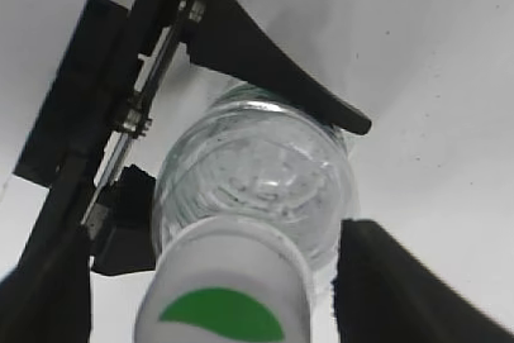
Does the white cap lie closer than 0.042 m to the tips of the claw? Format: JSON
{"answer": true}
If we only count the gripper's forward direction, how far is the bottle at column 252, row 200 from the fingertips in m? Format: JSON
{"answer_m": 0.036}
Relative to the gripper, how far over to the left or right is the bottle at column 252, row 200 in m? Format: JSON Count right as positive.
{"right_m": 0.010}
